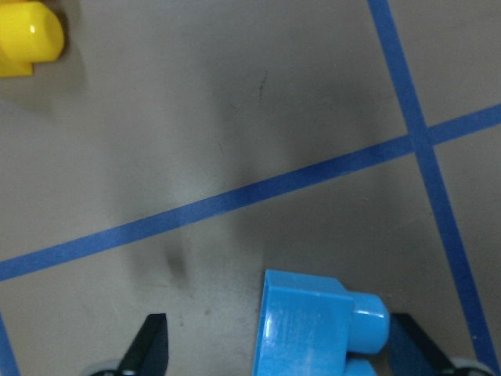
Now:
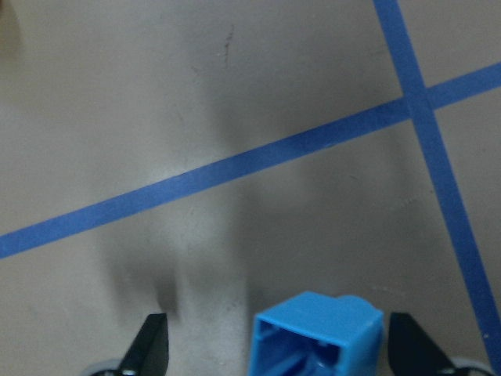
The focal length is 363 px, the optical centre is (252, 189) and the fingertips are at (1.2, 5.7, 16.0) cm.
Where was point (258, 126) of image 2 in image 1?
[285, 156]
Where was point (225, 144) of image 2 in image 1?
[255, 170]
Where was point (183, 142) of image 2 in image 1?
[220, 169]
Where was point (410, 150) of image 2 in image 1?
[413, 179]
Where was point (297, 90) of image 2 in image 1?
[319, 126]
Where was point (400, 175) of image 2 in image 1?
[404, 199]
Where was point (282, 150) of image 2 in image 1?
[306, 176]
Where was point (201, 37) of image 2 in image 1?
[240, 81]
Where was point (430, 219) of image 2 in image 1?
[429, 237]
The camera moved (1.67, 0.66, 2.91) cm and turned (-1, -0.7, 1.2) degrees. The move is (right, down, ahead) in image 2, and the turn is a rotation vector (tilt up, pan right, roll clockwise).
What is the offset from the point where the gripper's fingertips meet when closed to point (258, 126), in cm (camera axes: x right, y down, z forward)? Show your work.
Match in image 1: (285, 156)
Lens distortion: small
Corrected for the turn = (285, 156) rotated by (1, 0.7, -1.2) degrees = (289, 149)
Disparity in x = 289 - 258 = 31 px
Pixels from centre = 289 - 252 = 37 px
Depth = (focal length × move right - pixels from centre × move ahead) / disparity = (363 × 1.67 - 37 × 2.91) / 31 = (606.21 - 107.67) / 31 = 498.54 / 31 = 16.1 cm
Right of the camera = (x - centre x) × depth / focal length = (258 - 252) × 16.1 / 363 = 0.3 cm
Down from the camera = (y - centre y) × depth / focal length = (126 - 189) × 16.1 / 363 = -2.8 cm
From the fingertips = (right, down, depth) - fingertips = (0.3, -2.8, 16.1) - (1.2, 5.7, 16.0) = (-0.9, -8.5, 0.1) cm
Between the fingers? no
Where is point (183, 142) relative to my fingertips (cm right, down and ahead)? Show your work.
Match in image 1: (220, 169)
Lens distortion: small
Corrected for the turn = (220, 169) rotated by (1, 0.7, -1.2) degrees = (224, 163)
Disparity in x = 224 - 183 = 41 px
Pixels from centre = 224 - 252 = -28 px
Depth = (focal length × move right - pixels from centre × move ahead) / disparity = (363 × 1.67 - (-28) × 2.91) / 41 = (606.21 - (-81.48)) / 41 = 687.69 / 41 = 16.8 cm
Right of the camera = (x - centre x) × depth / focal length = (183 - 252) × 16.8 / 363 = -3.2 cm
Down from the camera = (y - centre y) × depth / focal length = (142 - 189) × 16.8 / 363 = -2.2 cm
From the fingertips = (right, down, depth) - fingertips = (-3.2, -2.2, 16.8) - (1.2, 5.7, 16.0) = (-4.4, -7.9, 0.8) cm
Between the fingers? no
